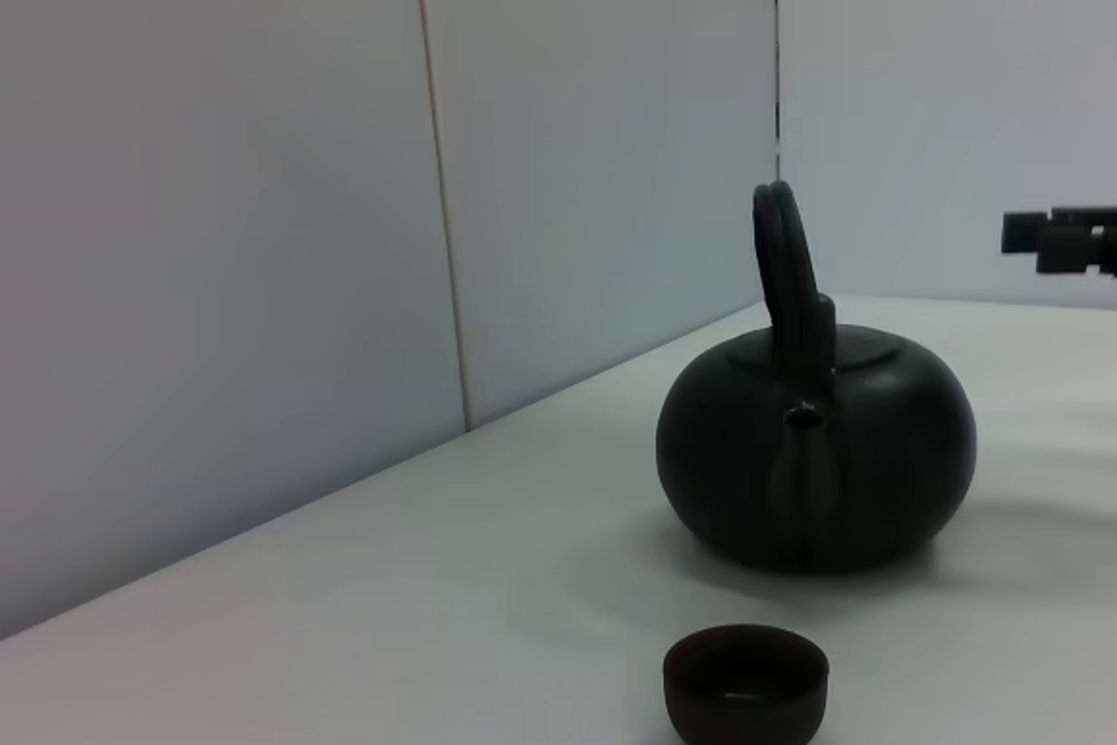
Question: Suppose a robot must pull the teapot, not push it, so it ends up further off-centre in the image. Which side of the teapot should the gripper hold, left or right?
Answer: right

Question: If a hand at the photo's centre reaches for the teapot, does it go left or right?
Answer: right

